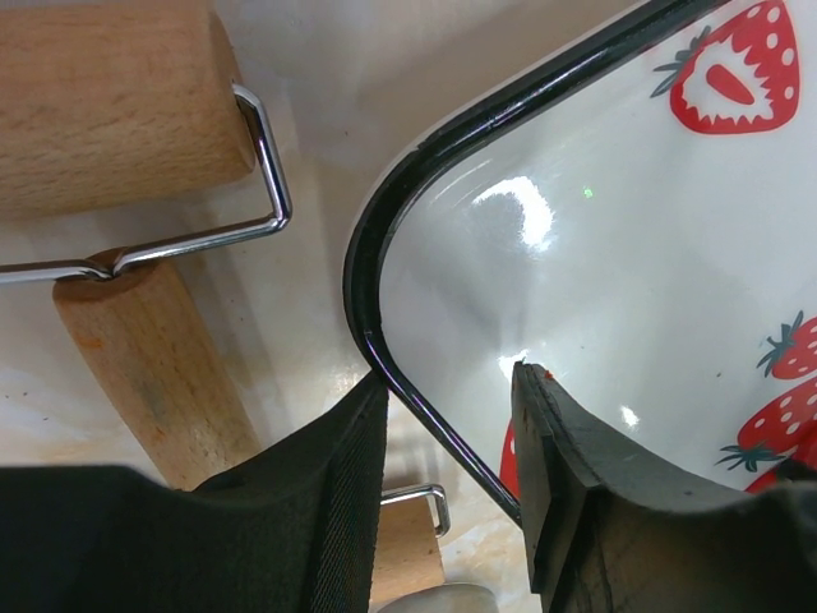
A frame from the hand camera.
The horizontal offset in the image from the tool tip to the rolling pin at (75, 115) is 5.3 centimeters to the left.
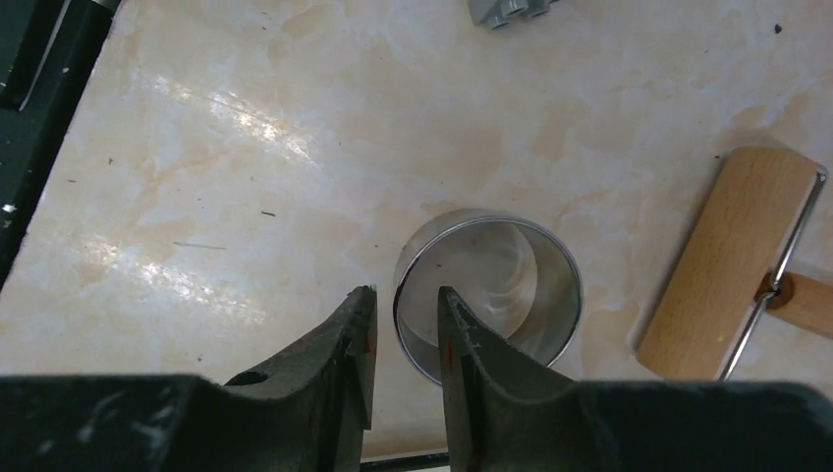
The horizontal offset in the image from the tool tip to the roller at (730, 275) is 13.5 centimeters to the right.
